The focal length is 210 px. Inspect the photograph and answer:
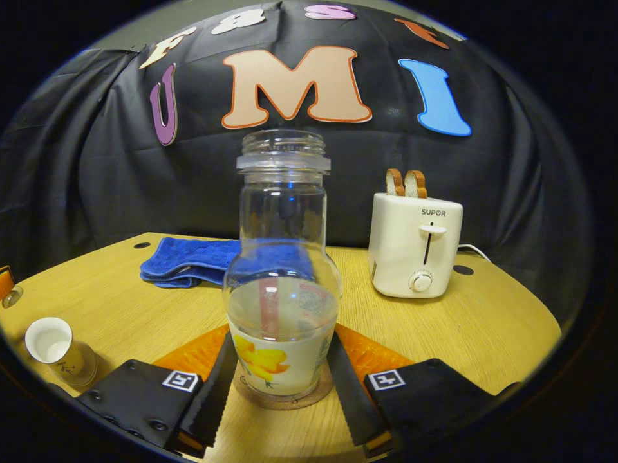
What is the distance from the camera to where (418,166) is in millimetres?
411

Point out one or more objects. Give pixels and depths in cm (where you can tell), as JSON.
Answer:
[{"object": "white toaster", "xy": [416, 247], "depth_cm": 24.3}, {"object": "glass water bottle", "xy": [282, 302]}, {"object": "folded blue towel", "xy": [188, 260], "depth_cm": 27.0}, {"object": "round coaster", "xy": [284, 403]}, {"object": "teacup", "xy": [55, 348]}, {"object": "wooden table", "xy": [484, 321]}]

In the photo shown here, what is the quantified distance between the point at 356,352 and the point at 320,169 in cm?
11.1

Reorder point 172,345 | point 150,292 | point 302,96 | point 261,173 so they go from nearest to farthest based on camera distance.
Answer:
point 261,173, point 172,345, point 150,292, point 302,96

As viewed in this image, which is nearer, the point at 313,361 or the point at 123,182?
the point at 313,361

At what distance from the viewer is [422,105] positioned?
0.36 metres

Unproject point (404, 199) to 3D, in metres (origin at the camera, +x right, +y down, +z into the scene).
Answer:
(0.123, -0.047, 0.243)

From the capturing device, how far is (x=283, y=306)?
0.263 ft

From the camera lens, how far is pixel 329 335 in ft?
0.31

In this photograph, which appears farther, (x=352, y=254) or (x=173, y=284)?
(x=352, y=254)

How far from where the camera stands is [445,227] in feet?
0.74

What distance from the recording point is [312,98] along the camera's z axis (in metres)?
0.39

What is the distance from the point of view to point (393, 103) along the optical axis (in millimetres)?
368

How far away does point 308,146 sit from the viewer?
8.1 cm

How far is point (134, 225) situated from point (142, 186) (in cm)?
14.5

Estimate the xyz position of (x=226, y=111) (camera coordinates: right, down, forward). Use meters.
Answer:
(-0.197, -0.352, 0.414)

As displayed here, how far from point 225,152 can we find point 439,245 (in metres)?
0.50

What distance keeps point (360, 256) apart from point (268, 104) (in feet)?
1.52
